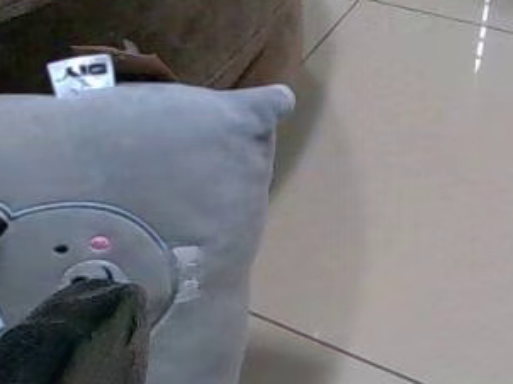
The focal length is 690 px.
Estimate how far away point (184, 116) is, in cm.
31.7
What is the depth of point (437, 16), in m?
0.989
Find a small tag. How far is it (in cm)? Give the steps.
Pixel: (90, 72)
Edges: (51, 81), (113, 69)
Apparent size = √((113 - 51)² + (81 - 69)²) = 63 px
Real size ≈ 2.9 cm
Distance = focal length × real size / apparent size = 690 × 2.9 / 63 = 31.8 cm
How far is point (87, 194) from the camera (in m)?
0.305
